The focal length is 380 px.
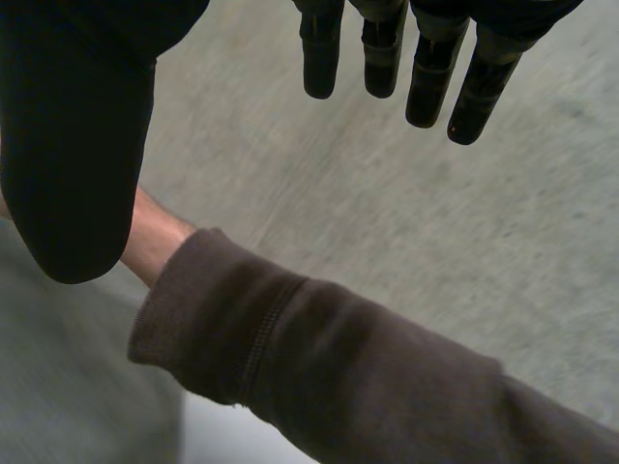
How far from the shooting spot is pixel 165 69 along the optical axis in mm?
800

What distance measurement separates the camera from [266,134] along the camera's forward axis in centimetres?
71.4

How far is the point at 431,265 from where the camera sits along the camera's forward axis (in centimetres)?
60.8

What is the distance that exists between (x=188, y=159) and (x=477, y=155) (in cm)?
54.0

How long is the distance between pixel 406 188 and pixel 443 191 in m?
0.057

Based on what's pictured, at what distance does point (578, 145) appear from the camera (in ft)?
1.769

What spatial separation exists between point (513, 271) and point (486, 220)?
0.276ft

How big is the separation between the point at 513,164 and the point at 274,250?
41.8 cm

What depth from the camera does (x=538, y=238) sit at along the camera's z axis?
1.825 feet

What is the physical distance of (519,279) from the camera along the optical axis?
564 mm

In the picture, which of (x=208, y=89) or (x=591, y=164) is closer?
(x=591, y=164)

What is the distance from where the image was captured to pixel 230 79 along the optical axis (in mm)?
743

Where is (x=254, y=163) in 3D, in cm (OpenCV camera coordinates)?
(-9.7, -12.3, 72.2)

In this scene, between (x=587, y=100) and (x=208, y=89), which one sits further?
(x=208, y=89)

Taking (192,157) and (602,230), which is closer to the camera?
(602,230)

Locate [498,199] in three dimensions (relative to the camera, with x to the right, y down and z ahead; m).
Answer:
(0.292, -0.044, 0.575)

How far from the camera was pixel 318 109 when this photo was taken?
67.8 centimetres

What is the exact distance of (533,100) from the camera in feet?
1.835

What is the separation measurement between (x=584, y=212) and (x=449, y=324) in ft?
0.825

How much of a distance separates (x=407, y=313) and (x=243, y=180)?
0.383 meters

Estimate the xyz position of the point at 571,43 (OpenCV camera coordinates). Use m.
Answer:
(0.382, -0.268, 0.543)
